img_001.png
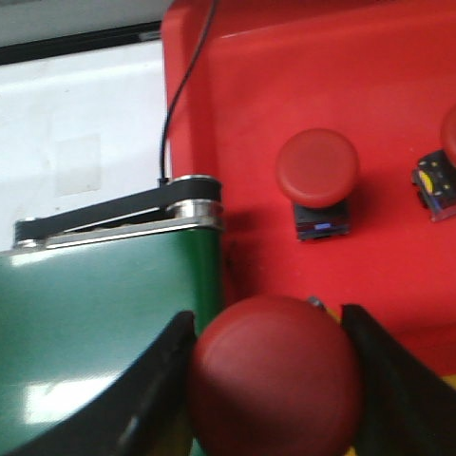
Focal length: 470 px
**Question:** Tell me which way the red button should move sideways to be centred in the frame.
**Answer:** left

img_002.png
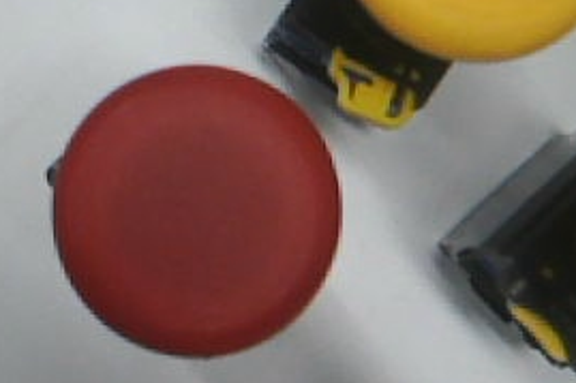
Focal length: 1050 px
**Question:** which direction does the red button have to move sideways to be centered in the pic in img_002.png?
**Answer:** right

